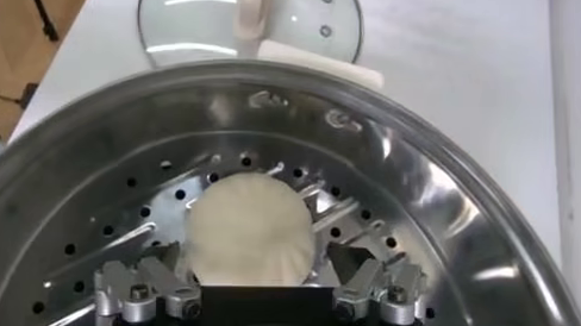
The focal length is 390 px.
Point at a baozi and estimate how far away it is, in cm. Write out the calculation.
Position in the image: (248, 231)
Endpoints: (186, 229), (313, 229)
Apparent span = 313 − 186 = 127 px
Actual span ≈ 7.1 cm
Depth = focal length × actual span / apparent span = 390 × 7.1 / 127 = 21.8 cm
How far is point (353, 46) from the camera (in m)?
0.46
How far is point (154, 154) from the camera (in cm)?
26.1
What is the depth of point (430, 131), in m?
0.20
